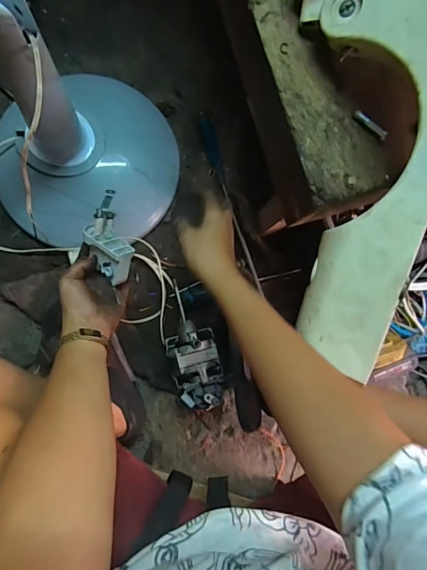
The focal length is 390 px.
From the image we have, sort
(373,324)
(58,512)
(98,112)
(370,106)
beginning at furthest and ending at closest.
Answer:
(98,112) > (370,106) > (373,324) > (58,512)

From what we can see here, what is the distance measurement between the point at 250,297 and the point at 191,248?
3.50 inches

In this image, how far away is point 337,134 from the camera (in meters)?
0.383

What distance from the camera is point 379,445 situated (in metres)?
0.294

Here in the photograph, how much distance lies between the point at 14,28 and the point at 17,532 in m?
0.407

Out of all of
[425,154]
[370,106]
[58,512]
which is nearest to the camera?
[58,512]

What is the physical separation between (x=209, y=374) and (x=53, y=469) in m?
0.346

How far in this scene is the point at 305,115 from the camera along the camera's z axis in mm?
380

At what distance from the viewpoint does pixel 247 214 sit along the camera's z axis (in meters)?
0.630

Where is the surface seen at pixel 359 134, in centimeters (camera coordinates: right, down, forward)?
(14.1, -14.6, 38.6)

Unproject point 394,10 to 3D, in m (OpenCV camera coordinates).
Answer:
(0.144, -0.217, 0.317)

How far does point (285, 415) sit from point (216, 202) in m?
0.253

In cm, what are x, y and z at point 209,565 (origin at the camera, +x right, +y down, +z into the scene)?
(-0.3, 20.6, 28.8)

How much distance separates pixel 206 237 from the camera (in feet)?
1.425

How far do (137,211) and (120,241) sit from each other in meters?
0.167

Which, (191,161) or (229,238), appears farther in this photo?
(191,161)

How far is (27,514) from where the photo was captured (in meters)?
0.253

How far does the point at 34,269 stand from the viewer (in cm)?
63.0

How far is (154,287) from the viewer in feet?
2.165

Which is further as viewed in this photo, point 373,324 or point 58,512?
point 373,324

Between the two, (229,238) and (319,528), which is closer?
(319,528)

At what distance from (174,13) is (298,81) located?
0.461 m

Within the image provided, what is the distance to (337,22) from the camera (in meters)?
0.347
